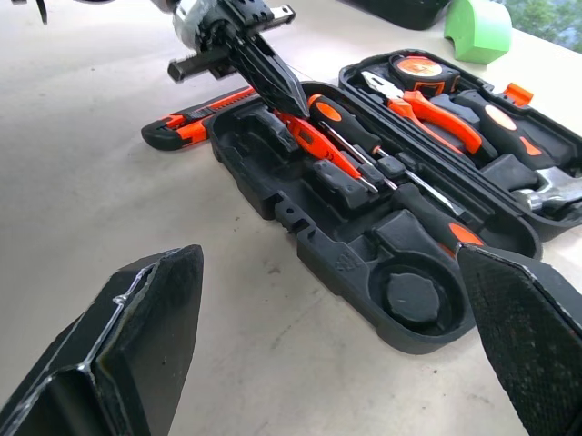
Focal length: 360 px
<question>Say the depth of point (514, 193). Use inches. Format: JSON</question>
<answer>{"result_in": 11.0}</answer>
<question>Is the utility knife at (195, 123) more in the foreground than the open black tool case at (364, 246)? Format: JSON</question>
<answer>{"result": false}</answer>
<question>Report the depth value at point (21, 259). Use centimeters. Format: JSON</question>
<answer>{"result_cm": 23.0}</answer>
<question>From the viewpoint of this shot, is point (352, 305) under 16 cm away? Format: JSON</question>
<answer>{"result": false}</answer>
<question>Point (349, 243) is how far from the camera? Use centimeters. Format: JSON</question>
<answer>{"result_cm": 23.7}</answer>
